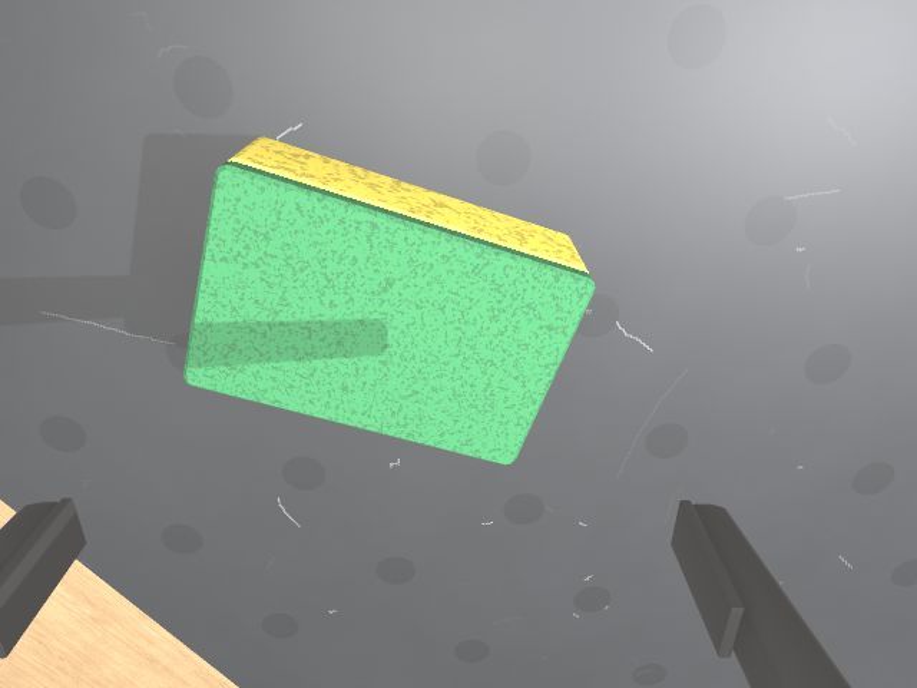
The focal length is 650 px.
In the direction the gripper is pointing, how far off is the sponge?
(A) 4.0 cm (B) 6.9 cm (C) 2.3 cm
B
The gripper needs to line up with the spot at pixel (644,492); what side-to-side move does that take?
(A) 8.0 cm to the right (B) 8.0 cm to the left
A
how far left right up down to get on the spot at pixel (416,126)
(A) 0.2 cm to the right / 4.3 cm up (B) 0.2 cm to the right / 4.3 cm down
A
